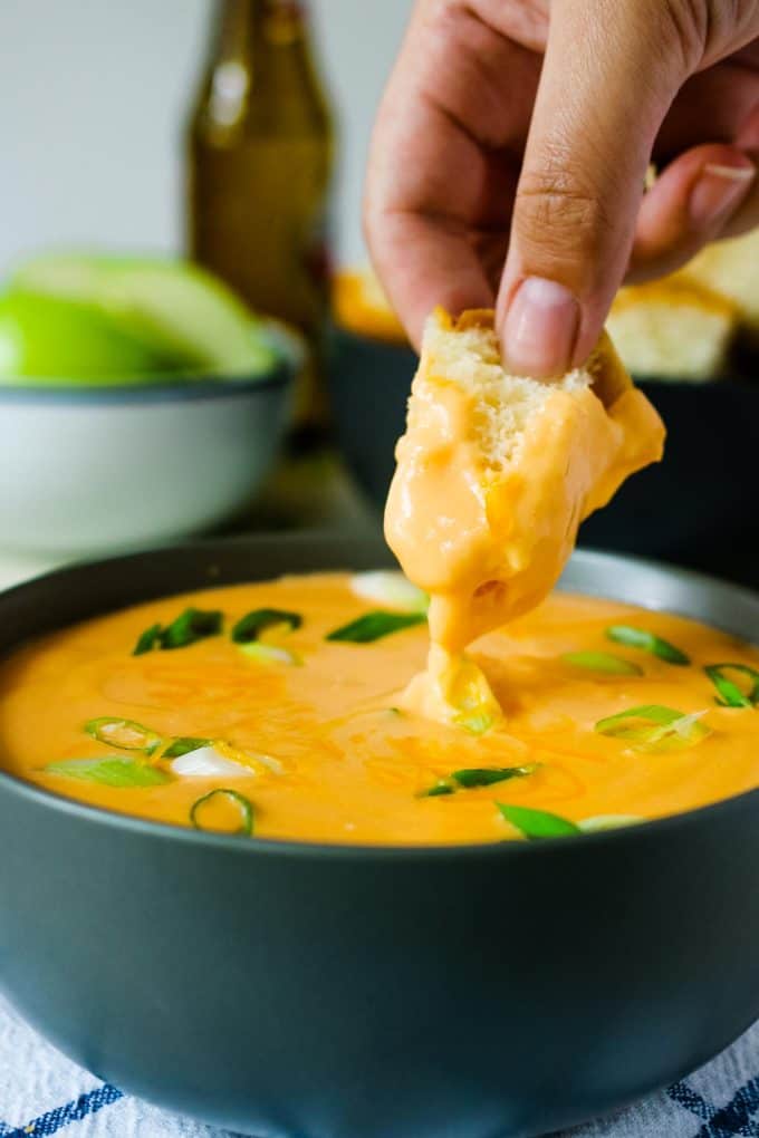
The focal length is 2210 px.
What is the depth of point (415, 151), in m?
0.427
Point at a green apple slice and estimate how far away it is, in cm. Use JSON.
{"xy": [161, 308], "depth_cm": 56.8}
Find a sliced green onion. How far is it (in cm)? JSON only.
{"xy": [111, 772], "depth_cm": 31.5}
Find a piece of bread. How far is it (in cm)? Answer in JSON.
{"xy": [505, 472], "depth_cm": 33.7}
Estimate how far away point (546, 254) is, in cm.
35.3
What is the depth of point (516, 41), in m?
0.419
